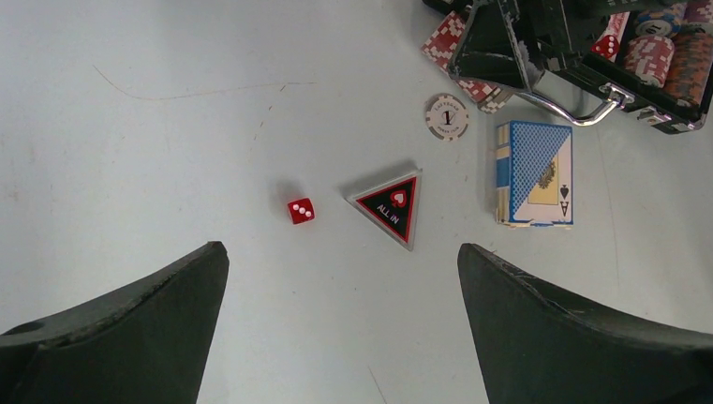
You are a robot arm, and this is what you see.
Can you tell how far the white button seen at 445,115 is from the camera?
Roughly 35.7 centimetres.
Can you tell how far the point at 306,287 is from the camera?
Roughly 32.1 centimetres.
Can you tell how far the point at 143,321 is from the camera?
Roughly 8.7 centimetres.
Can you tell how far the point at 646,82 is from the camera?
Roughly 36.5 centimetres.
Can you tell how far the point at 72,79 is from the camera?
Roughly 28.8 centimetres.
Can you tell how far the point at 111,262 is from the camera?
Roughly 28.7 centimetres.
